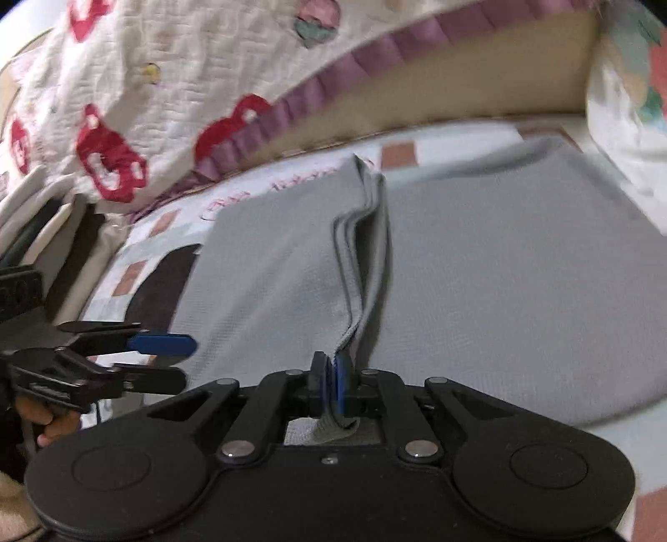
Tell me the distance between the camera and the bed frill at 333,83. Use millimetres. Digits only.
348
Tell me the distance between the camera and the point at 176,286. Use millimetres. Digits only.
345
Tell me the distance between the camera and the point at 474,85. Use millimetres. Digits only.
308
